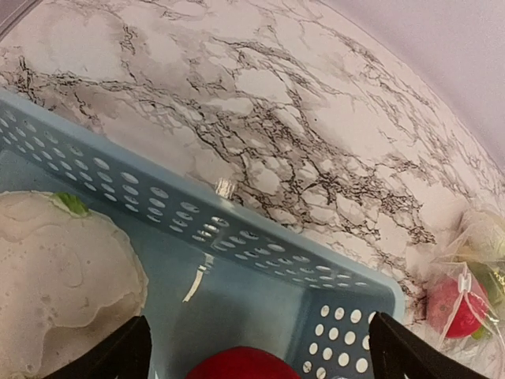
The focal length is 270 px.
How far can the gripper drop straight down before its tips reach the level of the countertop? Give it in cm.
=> 8.9 cm
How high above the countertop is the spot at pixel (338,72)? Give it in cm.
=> 0.0 cm
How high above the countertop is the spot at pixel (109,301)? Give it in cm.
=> 6.4 cm
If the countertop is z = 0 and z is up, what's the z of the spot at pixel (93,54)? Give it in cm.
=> 0.0 cm
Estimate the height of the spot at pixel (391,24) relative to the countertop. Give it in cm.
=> 3.2 cm
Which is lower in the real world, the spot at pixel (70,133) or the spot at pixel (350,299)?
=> the spot at pixel (350,299)
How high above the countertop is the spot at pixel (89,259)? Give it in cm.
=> 6.4 cm
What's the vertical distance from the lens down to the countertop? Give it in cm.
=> 18.4 cm
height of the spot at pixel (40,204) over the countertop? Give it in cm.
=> 6.2 cm
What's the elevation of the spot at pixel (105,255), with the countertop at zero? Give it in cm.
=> 6.0 cm
